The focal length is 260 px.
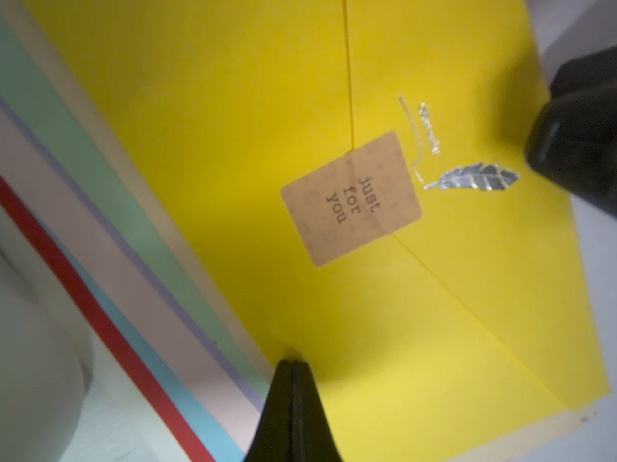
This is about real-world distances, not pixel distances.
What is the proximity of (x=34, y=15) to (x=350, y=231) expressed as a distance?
10.5 centimetres

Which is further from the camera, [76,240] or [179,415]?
[179,415]

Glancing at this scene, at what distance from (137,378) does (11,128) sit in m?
0.088

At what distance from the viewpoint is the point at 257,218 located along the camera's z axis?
8.2 centimetres

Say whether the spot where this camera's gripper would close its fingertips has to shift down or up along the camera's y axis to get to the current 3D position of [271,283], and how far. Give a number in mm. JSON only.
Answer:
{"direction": "up", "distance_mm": 33}

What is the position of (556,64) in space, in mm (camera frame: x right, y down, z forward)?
(74, -47, 80)

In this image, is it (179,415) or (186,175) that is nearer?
(186,175)

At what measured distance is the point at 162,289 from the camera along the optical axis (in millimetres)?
90

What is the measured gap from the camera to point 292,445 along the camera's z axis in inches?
2.57

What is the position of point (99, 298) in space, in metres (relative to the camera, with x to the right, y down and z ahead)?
(-0.073, 0.022, 0.088)

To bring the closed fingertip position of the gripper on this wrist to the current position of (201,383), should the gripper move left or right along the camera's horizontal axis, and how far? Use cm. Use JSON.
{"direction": "left", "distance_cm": 3.9}

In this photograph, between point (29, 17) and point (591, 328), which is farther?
point (591, 328)

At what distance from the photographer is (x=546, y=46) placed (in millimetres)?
78

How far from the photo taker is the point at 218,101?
0.233 feet

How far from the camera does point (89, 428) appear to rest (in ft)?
0.325

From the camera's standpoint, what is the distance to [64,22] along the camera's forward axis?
65 mm

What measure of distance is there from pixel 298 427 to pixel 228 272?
4.7 cm

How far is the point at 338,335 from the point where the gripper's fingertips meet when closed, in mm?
20

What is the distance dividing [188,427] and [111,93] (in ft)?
0.380

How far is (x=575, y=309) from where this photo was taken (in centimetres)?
9.9

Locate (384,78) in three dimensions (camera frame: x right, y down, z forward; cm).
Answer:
(2.1, -4.0, 7.3)

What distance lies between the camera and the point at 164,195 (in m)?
0.079

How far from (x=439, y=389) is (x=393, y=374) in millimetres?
19

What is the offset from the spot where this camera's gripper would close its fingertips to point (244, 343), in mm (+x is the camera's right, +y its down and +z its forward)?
(-21, -10, 1)
